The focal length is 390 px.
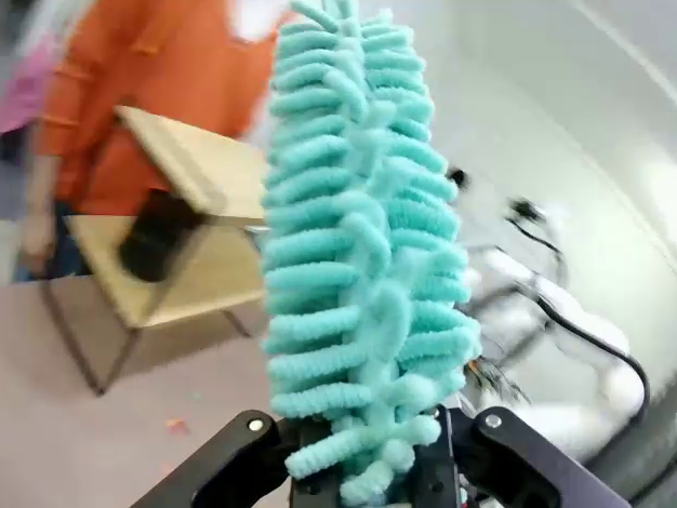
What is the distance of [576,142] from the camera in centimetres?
338.5

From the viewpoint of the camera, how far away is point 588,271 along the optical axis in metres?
3.42

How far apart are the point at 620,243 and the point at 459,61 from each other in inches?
104.53

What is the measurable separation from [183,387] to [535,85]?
4.02 m

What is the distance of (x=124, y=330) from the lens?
1.929ft

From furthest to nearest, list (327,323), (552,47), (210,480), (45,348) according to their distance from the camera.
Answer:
(552,47), (45,348), (327,323), (210,480)

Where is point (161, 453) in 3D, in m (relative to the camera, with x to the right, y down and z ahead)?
(-0.251, 0.282, 0.466)

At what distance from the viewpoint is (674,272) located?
9.882 feet

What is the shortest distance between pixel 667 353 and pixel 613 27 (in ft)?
10.77

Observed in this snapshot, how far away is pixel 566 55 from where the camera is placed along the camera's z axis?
102.64 inches

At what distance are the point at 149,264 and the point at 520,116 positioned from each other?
4166 millimetres

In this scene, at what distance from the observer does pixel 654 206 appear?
2820mm

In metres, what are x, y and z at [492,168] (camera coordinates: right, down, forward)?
(1.617, -0.906, 3.833)

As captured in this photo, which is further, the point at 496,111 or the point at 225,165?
the point at 496,111

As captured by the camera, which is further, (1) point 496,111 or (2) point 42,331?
(1) point 496,111

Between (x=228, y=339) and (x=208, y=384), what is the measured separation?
149mm

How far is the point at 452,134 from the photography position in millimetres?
3986

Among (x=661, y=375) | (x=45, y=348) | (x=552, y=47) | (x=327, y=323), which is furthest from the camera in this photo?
(x=661, y=375)

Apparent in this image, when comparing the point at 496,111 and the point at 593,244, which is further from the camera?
the point at 496,111

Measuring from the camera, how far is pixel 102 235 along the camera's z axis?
0.48 metres

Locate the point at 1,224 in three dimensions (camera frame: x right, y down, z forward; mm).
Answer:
(-1550, -143, 1314)

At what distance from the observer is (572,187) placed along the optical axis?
3.49m

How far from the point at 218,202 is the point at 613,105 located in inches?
136.55
